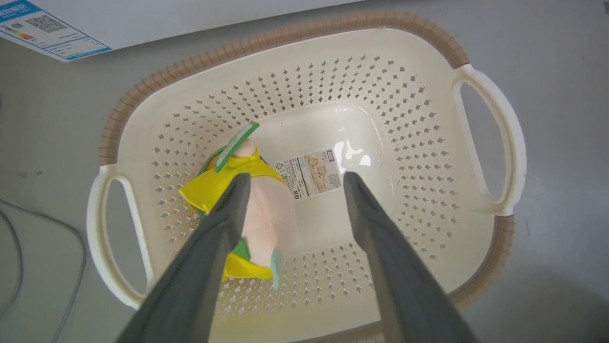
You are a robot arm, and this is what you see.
depth order the plush toy seen at <266, 215> vs the paper label seen at <312, 173> - farther - the paper label
point <370, 25> depth from viewpoint - 7.0 in
measured distance the plush toy seen at <266, 215> to the paper label seen at <312, 173> - 6.2 in
